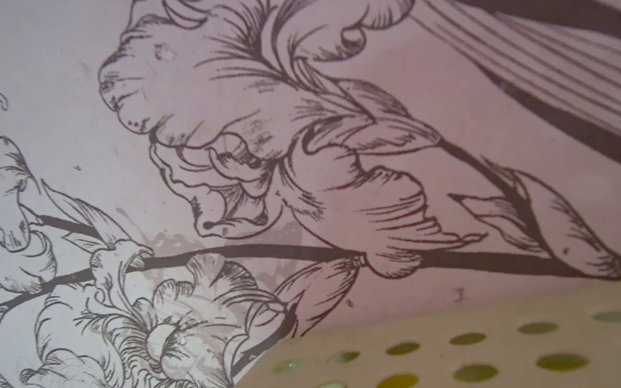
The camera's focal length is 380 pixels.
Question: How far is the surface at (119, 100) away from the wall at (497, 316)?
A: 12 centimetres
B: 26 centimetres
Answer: A

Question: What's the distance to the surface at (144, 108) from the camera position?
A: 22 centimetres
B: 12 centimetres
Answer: B

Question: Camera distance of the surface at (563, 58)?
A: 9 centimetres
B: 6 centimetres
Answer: A

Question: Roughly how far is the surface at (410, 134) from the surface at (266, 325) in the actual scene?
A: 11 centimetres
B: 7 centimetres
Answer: B

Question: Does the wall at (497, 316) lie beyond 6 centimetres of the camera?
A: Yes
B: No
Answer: A

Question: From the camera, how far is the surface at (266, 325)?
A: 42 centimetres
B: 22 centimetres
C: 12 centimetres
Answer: C

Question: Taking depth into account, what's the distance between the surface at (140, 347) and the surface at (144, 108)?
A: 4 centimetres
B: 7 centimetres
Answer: B

